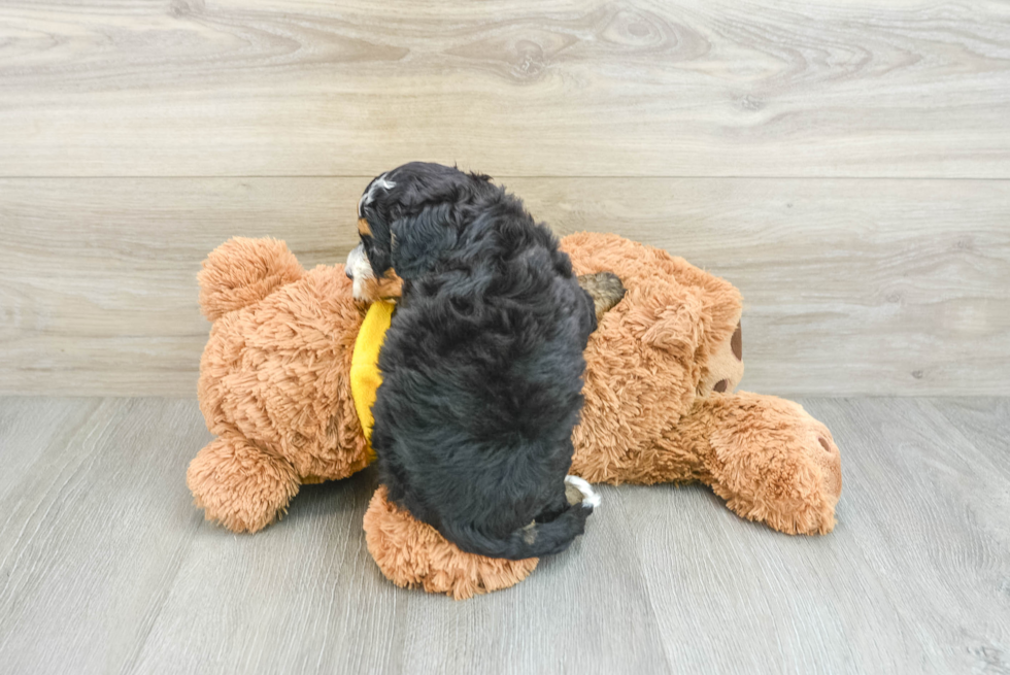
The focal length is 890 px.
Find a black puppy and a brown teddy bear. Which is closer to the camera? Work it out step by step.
Black puppy: pixel (474, 361), depth: about 57.7 cm
Brown teddy bear: pixel (614, 434), depth: about 73.6 cm
Depths: 57.7 < 73.6
Closer: black puppy
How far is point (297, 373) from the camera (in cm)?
67.4
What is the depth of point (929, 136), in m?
0.825
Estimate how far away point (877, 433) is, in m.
0.866
